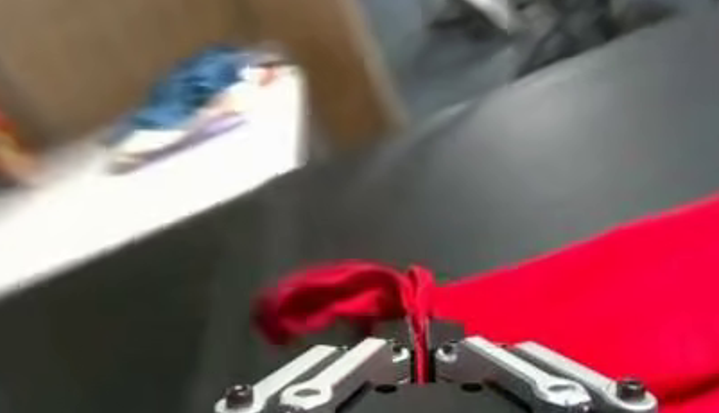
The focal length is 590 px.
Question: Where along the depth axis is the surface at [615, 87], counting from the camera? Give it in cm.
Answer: 48.9 cm

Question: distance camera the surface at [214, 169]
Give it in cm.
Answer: 73.0 cm

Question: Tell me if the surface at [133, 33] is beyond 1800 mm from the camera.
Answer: Nope

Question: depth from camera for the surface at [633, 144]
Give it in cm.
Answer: 41.0 cm

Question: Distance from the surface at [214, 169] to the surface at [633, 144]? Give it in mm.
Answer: 492 mm

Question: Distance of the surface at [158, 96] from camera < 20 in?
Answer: Nope

